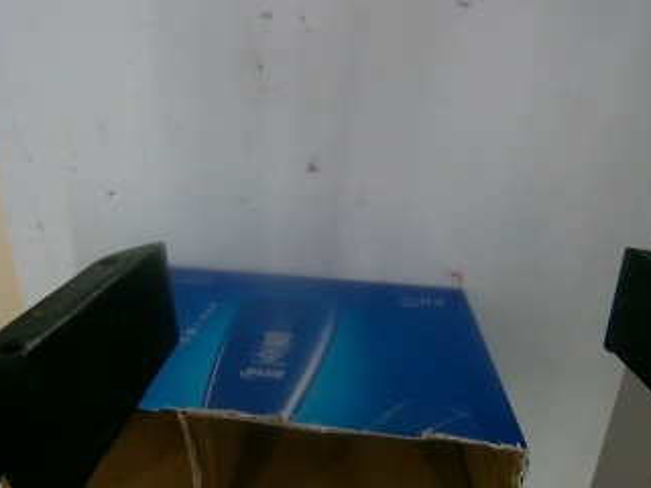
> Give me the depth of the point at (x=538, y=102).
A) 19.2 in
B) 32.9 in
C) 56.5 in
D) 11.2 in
D)
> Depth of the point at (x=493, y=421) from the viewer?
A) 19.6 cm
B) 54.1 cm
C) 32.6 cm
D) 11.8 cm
A)
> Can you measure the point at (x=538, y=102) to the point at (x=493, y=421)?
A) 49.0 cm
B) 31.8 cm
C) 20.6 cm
C)
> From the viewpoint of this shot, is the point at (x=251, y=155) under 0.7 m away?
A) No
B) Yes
B)
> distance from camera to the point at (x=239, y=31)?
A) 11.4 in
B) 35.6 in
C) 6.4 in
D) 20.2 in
A)
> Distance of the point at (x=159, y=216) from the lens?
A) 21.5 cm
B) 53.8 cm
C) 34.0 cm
C)
